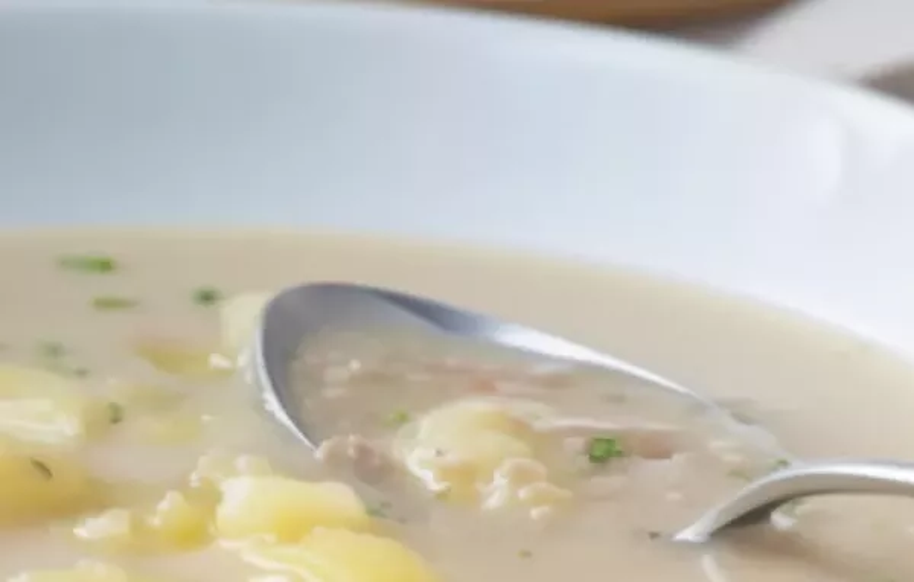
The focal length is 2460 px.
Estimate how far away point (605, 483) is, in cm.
29.7
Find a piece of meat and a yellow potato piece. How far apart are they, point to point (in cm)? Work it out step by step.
Piece of meat: pixel (357, 457), depth: about 29.6 cm
Yellow potato piece: pixel (285, 508), depth: about 28.4 cm
Offset across the image: about 0.9 cm
Depth offset = 29.6 - 28.4 = 1.2 cm
Total distance = sqrt(offset across the image^2 + depth offset^2) = sqrt(0.9^2 + 1.2^2) = 1.5 cm
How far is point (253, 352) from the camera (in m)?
0.319
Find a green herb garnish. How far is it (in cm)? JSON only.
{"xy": [89, 264], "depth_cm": 35.0}
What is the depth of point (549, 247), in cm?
36.2
